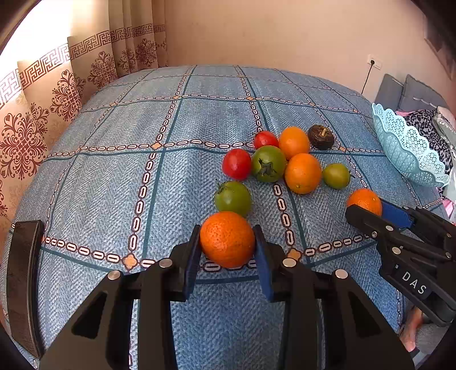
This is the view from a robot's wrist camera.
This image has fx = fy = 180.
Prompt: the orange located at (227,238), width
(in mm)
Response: approx. 33 millimetres

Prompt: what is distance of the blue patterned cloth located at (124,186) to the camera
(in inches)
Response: approx. 5.9 inches

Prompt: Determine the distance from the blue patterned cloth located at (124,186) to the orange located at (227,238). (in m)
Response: approx. 0.117 metres

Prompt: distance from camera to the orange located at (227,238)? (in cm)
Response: approx. 9.6 centimetres

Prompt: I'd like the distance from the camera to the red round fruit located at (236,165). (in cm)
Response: approx. 15.1 centimetres

